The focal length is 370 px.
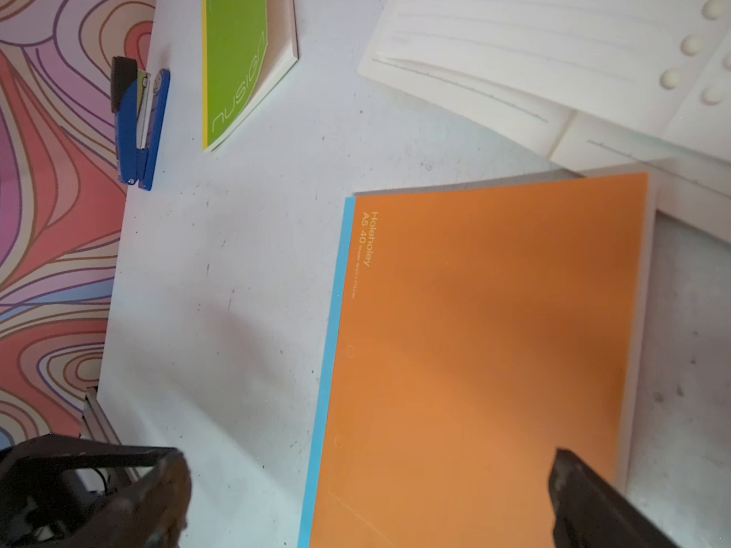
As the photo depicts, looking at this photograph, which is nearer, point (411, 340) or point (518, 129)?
point (518, 129)

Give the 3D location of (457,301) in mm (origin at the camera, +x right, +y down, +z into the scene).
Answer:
(42, 11, 169)

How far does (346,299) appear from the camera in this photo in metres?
0.220

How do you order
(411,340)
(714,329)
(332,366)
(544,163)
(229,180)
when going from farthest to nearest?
1. (229,180)
2. (332,366)
3. (411,340)
4. (544,163)
5. (714,329)

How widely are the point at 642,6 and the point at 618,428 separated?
137 mm

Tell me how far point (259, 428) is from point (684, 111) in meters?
0.284

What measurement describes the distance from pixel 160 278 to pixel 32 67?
1.234 feet

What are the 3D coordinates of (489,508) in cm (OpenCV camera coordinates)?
(5.1, 8.9, 15.2)

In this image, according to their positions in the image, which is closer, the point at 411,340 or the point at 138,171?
the point at 411,340

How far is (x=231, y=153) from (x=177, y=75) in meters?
0.220

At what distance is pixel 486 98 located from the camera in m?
0.167

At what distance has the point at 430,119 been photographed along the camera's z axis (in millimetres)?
192

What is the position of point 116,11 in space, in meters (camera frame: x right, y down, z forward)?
(-0.396, -0.392, 0.587)

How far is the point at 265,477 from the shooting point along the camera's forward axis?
263 millimetres

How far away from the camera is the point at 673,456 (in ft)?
0.380

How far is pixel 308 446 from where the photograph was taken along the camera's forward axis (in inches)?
9.28

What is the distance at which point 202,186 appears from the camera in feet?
1.264

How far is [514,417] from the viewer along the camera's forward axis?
0.485 feet

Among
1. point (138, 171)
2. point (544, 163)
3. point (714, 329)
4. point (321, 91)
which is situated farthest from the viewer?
point (138, 171)

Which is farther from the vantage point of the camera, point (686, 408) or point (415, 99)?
point (415, 99)

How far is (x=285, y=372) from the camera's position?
25.9cm

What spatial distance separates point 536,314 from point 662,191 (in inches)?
2.26

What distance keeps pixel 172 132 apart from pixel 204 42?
0.112m
